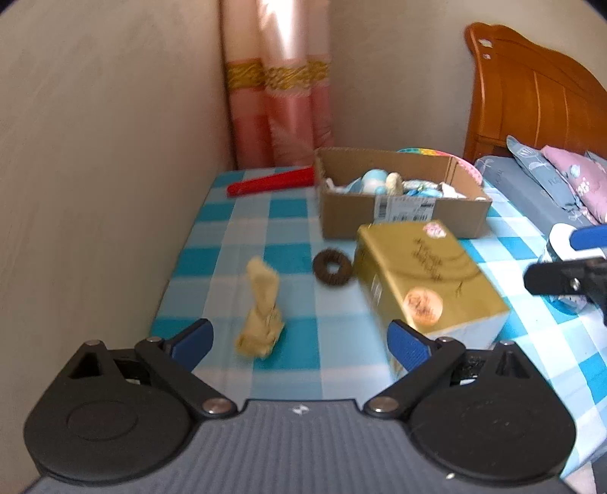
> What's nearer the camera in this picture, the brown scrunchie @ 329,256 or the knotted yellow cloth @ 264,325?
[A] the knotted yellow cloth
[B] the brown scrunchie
A
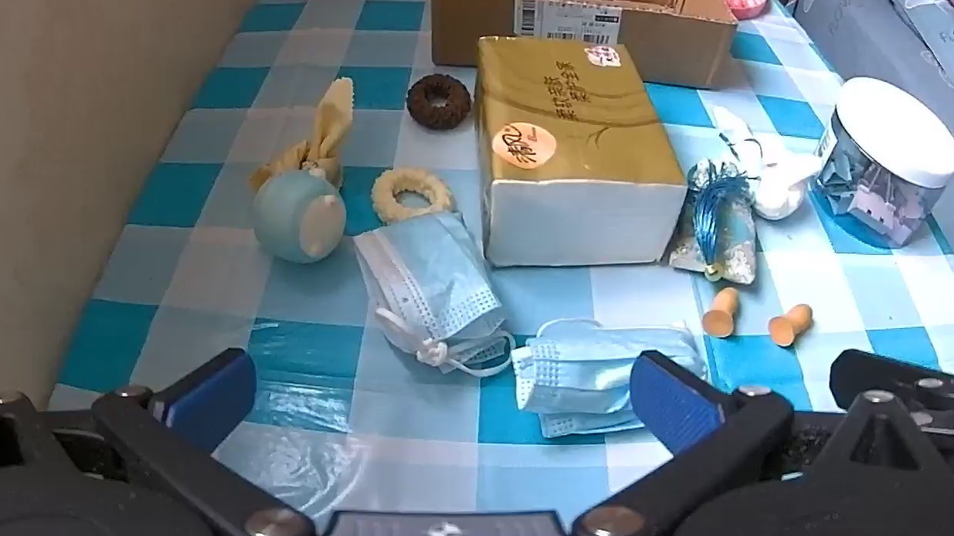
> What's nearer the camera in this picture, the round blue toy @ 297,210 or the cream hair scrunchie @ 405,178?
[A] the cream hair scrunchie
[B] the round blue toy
B
